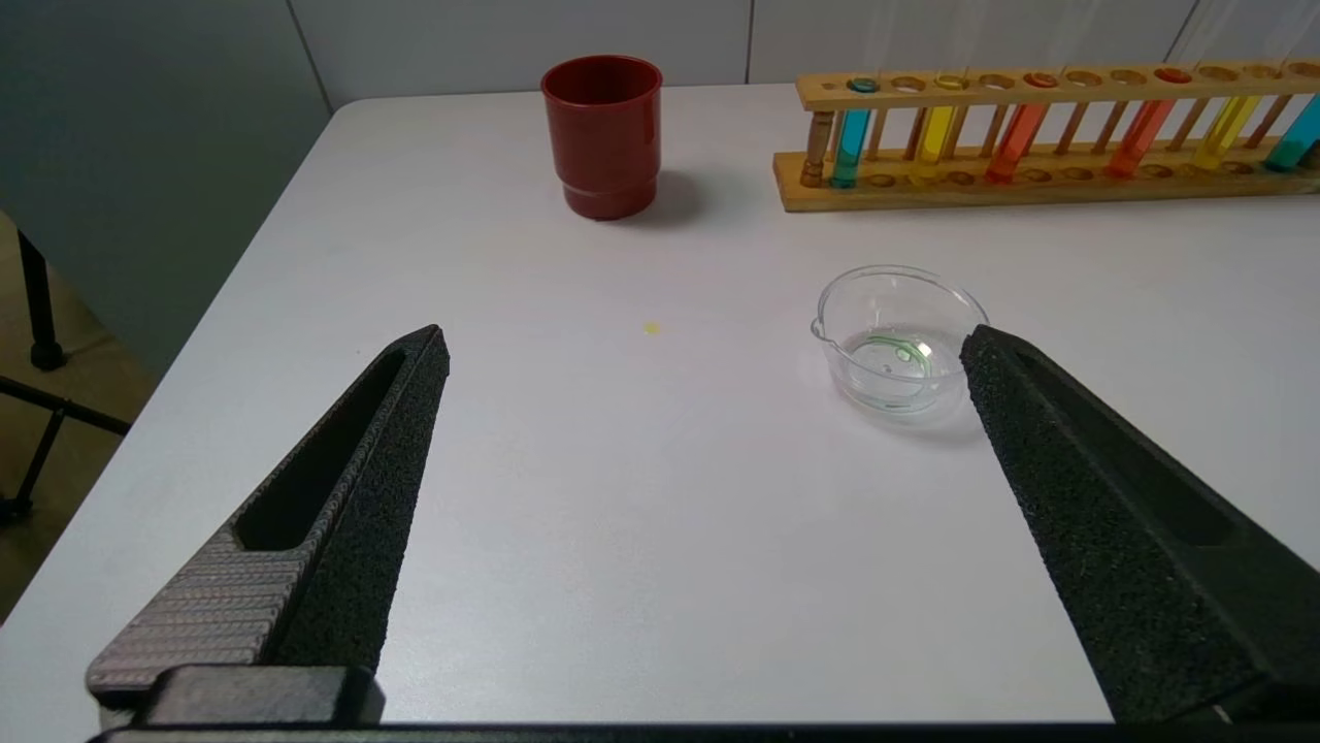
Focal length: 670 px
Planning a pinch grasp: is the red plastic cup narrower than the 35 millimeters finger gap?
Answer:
no
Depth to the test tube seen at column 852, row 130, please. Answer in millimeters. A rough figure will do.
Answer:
about 453 millimeters
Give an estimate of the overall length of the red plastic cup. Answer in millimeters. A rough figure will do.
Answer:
about 115 millimeters
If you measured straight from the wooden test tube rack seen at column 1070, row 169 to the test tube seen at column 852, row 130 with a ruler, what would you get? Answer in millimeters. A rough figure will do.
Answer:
about 178 millimeters
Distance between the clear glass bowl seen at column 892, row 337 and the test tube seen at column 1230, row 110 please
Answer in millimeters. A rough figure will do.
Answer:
about 307 millimeters
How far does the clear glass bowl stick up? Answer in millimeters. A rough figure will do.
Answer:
about 35 millimeters
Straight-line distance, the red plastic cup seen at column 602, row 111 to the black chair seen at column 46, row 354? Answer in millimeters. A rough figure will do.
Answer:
about 1658 millimeters
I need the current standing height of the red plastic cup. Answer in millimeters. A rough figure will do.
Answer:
about 81 millimeters
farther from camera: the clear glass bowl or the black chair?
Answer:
the black chair
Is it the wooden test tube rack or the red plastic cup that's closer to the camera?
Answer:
the red plastic cup
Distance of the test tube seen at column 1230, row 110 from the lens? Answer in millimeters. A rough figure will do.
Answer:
about 452 millimeters
